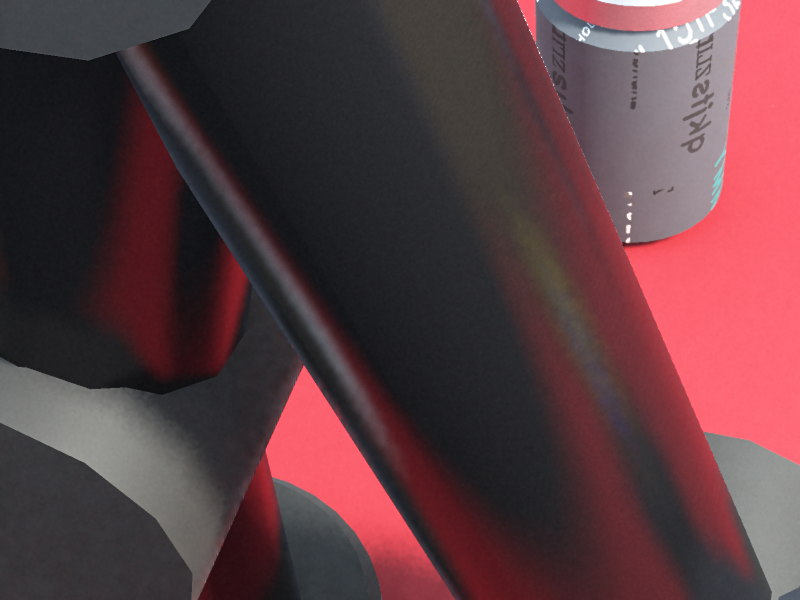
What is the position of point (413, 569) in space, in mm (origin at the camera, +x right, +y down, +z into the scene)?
(5, 94, 542)

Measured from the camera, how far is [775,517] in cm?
40.8

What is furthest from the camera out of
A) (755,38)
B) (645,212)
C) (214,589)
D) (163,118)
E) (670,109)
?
(755,38)

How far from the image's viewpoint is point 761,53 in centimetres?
71.0

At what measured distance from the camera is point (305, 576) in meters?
0.50

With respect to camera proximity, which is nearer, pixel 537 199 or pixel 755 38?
pixel 537 199

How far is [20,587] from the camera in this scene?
39.2 centimetres

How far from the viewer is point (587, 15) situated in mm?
557

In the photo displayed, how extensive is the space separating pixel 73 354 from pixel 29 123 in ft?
0.23

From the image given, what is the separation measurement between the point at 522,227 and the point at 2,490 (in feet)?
0.47

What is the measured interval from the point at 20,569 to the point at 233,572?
0.07 meters

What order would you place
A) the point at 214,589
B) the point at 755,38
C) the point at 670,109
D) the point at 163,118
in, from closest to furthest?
the point at 163,118 → the point at 214,589 → the point at 670,109 → the point at 755,38

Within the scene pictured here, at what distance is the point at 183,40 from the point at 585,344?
10.5 centimetres

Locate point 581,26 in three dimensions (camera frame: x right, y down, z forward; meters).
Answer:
(0.065, -0.099, 0.563)

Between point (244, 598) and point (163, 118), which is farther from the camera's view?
point (244, 598)

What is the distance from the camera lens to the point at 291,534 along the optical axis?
0.51 m

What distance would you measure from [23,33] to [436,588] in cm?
33.4

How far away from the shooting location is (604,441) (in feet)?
1.05

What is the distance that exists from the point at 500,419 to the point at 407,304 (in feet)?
0.12

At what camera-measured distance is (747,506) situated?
40.7cm

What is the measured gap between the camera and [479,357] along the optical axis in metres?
0.30

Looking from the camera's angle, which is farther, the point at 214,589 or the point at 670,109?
the point at 670,109

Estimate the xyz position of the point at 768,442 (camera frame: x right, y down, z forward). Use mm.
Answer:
(134, 52, 566)
